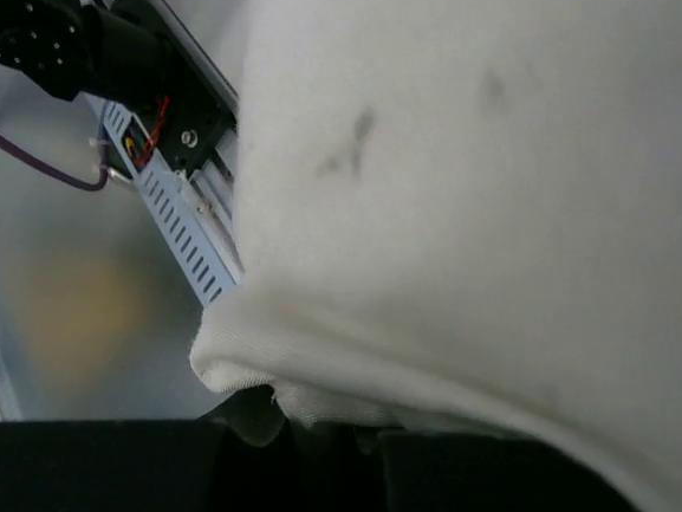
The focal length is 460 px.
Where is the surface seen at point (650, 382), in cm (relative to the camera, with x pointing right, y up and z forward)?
(12.1, -4.9, 17.9)

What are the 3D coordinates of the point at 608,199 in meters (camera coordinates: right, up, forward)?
(0.110, 0.023, 0.191)

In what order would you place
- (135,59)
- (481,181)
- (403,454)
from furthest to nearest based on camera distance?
(135,59) > (481,181) > (403,454)

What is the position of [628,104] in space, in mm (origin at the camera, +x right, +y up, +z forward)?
(119, 63, 194)

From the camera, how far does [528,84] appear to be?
201 millimetres

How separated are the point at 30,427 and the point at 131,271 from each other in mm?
415

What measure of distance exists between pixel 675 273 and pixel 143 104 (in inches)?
14.85

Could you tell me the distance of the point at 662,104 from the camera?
0.191 m

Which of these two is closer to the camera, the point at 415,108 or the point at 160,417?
the point at 415,108

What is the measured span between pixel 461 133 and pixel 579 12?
71 millimetres

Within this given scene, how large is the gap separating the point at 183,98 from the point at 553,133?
277 mm

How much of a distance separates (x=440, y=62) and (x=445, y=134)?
0.110 ft

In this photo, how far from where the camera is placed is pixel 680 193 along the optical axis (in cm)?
18.7

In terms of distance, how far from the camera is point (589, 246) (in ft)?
0.619

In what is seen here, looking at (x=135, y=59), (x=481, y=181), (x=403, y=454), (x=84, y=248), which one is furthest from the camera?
(x=84, y=248)

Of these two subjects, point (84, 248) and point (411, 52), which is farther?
point (84, 248)

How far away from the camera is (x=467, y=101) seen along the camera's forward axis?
0.660 feet

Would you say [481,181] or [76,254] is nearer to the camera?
[481,181]

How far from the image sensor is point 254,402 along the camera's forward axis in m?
0.085

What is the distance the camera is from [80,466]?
1.25 inches

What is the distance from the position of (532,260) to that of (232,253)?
0.720 ft

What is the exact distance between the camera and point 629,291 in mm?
186

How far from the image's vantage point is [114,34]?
12.93 inches
